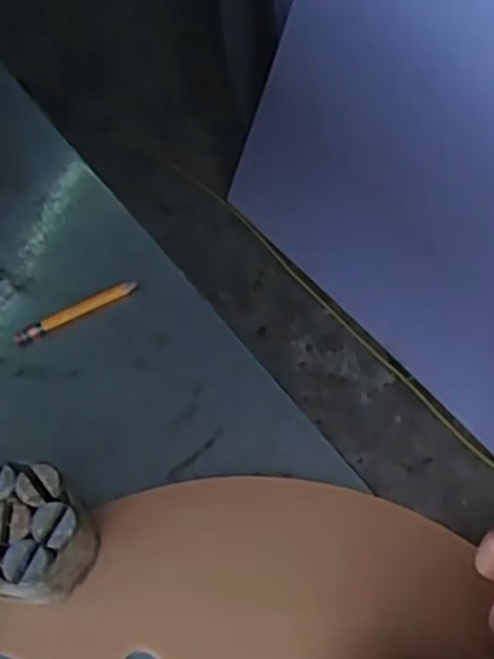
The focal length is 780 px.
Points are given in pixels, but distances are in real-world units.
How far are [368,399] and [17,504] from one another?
0.945m

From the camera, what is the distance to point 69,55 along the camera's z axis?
62.35 inches

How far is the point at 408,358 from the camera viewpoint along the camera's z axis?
1.348 metres

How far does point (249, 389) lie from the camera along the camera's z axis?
19.73 inches

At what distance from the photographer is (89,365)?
518mm

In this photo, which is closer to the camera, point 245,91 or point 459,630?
point 459,630

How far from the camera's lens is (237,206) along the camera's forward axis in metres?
1.458

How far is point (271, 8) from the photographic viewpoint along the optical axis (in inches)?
59.06

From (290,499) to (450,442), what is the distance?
85.4cm

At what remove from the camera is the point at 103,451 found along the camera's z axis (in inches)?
19.13

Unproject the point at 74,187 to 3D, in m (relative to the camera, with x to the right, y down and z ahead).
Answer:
(-0.123, -0.100, 0.576)

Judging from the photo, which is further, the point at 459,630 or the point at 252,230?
the point at 252,230

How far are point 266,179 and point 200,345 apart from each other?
3.149ft

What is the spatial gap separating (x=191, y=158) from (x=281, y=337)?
39.6cm

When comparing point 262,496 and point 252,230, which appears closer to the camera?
point 262,496

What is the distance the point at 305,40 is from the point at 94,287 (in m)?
0.875

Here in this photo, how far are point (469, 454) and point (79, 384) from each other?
89.1 centimetres

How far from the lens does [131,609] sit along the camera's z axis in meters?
0.437

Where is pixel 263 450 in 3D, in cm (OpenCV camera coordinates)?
(1.0, 7.6, 48.2)

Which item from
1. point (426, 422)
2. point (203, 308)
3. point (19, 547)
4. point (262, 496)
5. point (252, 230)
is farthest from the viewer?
point (252, 230)

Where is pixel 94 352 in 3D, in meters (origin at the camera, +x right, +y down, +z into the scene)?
(-0.102, 0.016, 0.522)

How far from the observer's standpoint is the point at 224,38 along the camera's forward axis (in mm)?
1557

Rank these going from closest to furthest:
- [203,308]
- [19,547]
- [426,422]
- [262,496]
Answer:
[19,547], [262,496], [203,308], [426,422]
